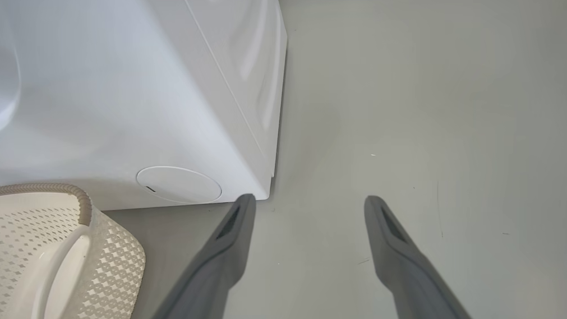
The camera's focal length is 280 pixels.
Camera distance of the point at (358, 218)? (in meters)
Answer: approximately 0.340 m
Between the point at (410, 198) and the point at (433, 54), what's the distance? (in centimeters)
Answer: approximately 28.4 cm
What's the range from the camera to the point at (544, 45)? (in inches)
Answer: approximately 15.9 in
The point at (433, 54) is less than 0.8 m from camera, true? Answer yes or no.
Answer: yes
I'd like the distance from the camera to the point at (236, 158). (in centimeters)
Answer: approximately 28.3 cm
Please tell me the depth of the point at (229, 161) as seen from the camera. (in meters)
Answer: approximately 0.289 m
